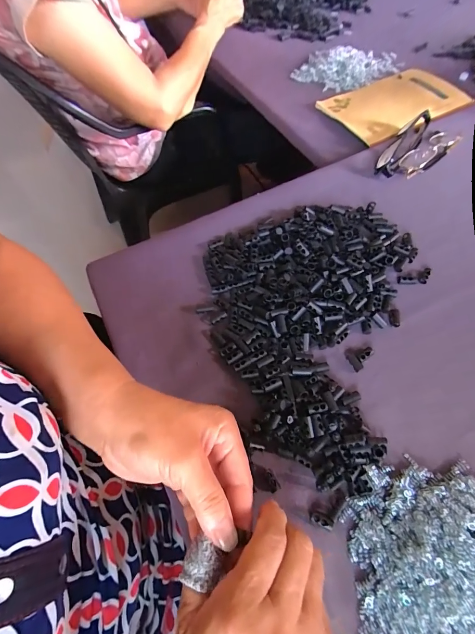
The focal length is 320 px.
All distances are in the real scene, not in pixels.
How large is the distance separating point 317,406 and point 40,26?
56.9cm

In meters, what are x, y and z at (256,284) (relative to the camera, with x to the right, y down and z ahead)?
(0.021, -0.035, 0.346)

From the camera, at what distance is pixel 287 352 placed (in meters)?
0.314

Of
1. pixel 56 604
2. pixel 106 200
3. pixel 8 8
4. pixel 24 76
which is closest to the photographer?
pixel 56 604

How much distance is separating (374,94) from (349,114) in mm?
81

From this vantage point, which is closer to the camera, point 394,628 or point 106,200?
point 394,628

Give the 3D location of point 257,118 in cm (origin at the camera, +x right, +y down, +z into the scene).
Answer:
(4.2, -41.8, 66.7)

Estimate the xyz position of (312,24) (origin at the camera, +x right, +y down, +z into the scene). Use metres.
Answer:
(0.166, -0.647, 0.699)

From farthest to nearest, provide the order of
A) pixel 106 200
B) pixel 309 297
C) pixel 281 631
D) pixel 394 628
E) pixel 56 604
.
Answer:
1. pixel 106 200
2. pixel 309 297
3. pixel 394 628
4. pixel 56 604
5. pixel 281 631

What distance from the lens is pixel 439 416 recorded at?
0.949ft

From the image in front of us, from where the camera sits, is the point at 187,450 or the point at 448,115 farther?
the point at 448,115

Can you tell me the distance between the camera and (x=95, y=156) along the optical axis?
68.9 centimetres

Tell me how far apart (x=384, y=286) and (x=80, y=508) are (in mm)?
345

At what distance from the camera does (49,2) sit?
389 mm

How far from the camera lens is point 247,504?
8.14 inches

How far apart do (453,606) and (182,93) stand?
2.378ft

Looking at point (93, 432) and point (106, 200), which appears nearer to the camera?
point (93, 432)

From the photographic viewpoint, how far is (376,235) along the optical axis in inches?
14.78

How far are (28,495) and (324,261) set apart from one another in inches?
12.50

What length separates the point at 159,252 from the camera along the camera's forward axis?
0.379m

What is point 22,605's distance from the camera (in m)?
0.161

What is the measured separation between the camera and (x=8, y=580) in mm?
159

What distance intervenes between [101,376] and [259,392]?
0.469 ft
